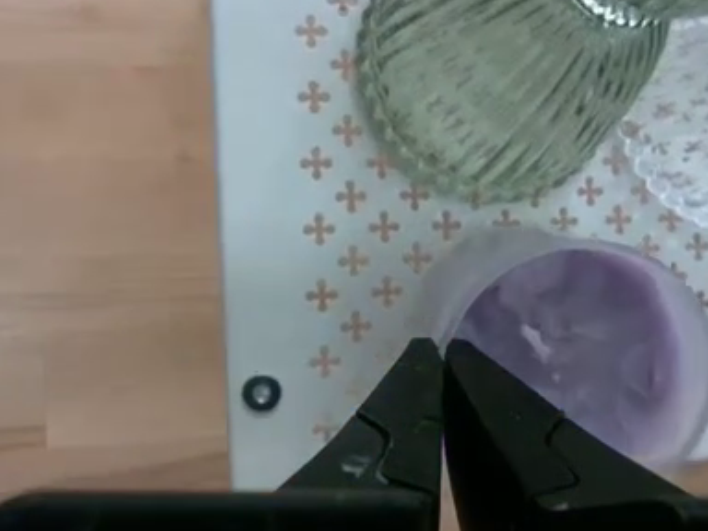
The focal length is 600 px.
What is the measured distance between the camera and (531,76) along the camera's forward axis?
154 millimetres

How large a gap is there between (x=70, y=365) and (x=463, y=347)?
0.822ft

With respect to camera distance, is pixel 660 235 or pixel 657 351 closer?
pixel 657 351

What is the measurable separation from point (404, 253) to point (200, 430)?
0.191 m

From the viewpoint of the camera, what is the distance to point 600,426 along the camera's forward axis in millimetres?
119

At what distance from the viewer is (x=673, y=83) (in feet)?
0.528

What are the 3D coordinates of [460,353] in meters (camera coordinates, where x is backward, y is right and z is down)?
(-0.094, 0.017, 0.014)

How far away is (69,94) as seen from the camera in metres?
0.291

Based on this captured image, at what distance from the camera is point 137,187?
29.6 cm

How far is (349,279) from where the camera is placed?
153 mm

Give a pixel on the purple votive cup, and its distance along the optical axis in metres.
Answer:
(589, 347), 0.122 metres

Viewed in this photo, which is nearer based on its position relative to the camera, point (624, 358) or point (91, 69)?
point (624, 358)

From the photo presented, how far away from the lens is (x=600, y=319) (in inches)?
4.82

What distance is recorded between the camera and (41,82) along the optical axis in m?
0.289

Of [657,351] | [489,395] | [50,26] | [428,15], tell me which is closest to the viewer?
[489,395]

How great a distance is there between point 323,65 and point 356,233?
0.142 ft

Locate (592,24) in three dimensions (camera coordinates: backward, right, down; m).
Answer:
(-0.153, 0.062, -0.063)

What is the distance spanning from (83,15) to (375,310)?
234 millimetres

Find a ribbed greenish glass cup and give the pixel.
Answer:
(496, 69)
